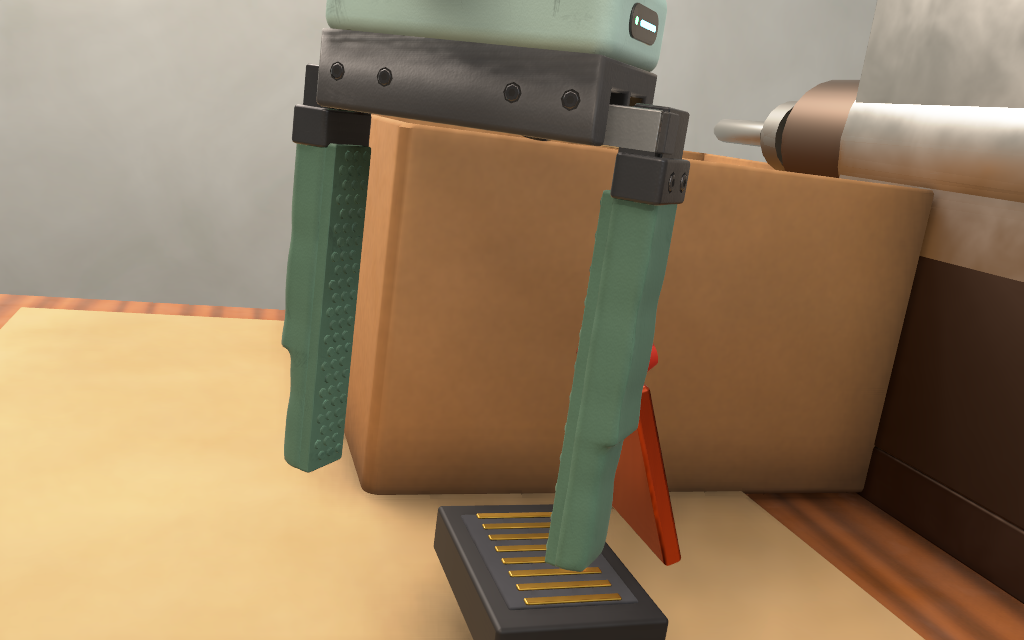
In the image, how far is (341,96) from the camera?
227 mm

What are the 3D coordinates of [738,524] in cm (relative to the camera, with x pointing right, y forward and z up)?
(14.1, 53.8, -12.7)

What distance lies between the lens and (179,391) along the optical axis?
636 mm

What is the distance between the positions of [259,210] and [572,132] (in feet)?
6.959

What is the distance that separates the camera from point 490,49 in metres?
0.205

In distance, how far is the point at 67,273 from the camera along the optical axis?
2106mm

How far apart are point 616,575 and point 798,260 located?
284mm

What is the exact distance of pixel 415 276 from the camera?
485mm

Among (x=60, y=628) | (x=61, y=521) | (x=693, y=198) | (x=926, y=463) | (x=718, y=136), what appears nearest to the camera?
(x=60, y=628)

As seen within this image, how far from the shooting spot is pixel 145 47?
2032 mm

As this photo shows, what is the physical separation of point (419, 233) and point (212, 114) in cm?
182.6

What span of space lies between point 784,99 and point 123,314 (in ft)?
7.231

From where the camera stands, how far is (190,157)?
2.122 metres

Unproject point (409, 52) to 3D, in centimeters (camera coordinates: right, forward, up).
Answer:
(-2.6, 21.5, 6.7)

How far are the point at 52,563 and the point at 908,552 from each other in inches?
19.13

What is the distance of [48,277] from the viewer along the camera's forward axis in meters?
2.096

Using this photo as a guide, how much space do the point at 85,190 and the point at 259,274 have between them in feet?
1.470

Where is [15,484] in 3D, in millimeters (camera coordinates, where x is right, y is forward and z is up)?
(-268, 467, -89)

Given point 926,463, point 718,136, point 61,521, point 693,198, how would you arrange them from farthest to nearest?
1. point 718,136
2. point 926,463
3. point 693,198
4. point 61,521

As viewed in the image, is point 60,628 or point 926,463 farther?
point 926,463

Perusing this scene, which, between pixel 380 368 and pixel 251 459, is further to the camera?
pixel 251 459

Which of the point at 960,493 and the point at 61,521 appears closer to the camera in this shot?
the point at 61,521

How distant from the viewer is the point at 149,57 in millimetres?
2040
